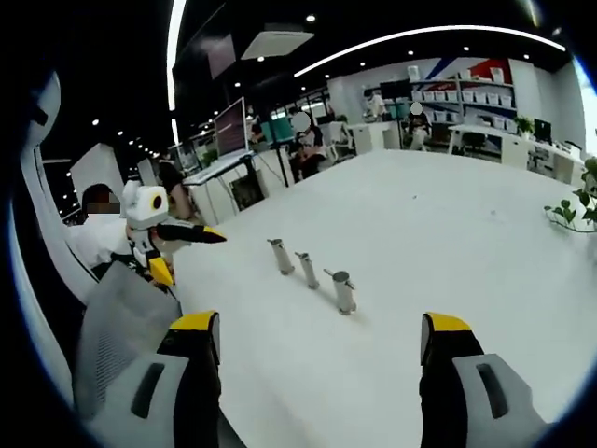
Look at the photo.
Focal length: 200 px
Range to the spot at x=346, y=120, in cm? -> Close to 389.9 cm.
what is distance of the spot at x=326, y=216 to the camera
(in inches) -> 19.7 in.
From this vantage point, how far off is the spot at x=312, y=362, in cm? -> Estimated at 19.3 cm.
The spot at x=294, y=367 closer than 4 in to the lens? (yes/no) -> No.
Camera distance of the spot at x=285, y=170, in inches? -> Its depth is about 89.6 in.
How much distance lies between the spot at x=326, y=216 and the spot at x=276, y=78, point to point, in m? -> Somewhere around 1.878 m.
